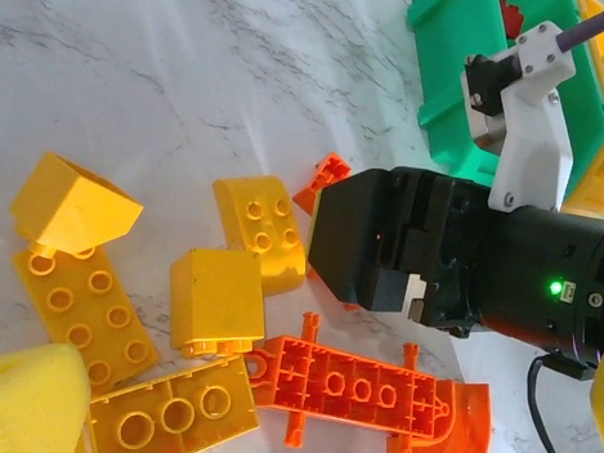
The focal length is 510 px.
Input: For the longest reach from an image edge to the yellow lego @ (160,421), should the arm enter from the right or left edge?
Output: right
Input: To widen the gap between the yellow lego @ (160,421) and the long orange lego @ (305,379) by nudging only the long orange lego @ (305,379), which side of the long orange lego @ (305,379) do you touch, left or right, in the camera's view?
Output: left
